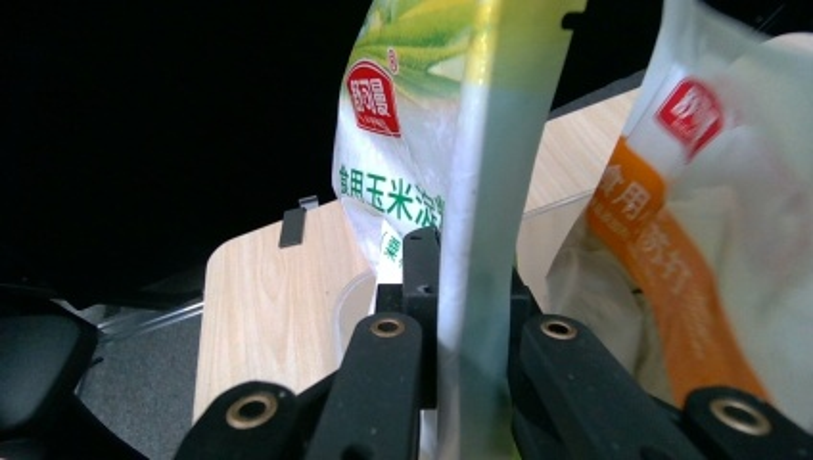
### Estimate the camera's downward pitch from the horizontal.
roughly 48°

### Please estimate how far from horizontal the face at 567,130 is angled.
roughly 0°

